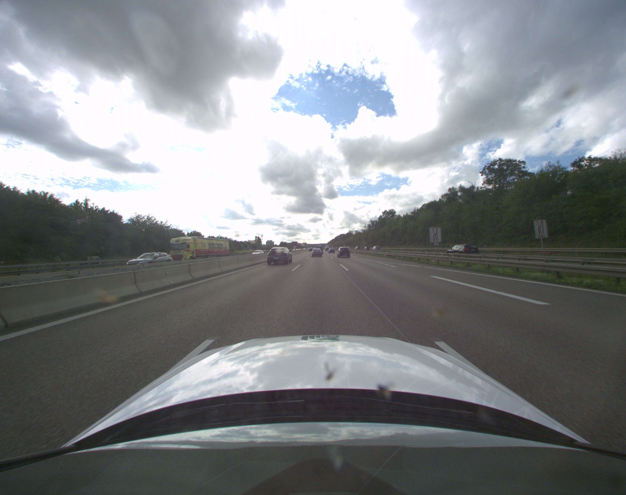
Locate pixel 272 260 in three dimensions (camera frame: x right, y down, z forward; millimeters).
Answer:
(-3813, 1247, 20056)

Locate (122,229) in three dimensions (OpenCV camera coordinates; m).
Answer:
(-48.71, -4.24, 58.47)

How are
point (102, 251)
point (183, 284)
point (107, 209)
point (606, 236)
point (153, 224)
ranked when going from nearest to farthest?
point (183, 284), point (606, 236), point (102, 251), point (107, 209), point (153, 224)

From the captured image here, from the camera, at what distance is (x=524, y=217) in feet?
102

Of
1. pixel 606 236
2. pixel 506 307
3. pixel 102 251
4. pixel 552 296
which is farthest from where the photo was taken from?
pixel 102 251

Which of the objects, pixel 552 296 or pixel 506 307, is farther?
pixel 552 296

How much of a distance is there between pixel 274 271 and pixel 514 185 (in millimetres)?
38894

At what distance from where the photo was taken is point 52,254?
42424 millimetres

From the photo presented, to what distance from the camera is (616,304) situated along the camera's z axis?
5.88 metres

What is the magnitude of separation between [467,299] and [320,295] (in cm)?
426

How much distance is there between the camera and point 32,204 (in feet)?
133

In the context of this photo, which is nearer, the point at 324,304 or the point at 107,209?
the point at 324,304

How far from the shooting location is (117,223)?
5817 centimetres

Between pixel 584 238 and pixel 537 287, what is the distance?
24.2 m

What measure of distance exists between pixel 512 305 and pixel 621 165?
106 ft

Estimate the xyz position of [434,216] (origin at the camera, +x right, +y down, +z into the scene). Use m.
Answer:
(29.51, -7.44, 58.91)

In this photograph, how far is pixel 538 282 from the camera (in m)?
9.62

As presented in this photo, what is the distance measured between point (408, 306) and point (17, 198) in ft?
205

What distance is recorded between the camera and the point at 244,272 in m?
15.3

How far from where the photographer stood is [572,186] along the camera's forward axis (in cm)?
2850

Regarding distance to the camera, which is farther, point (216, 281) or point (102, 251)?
point (102, 251)

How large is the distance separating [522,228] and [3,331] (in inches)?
1644

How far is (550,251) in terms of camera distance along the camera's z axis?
25012 mm
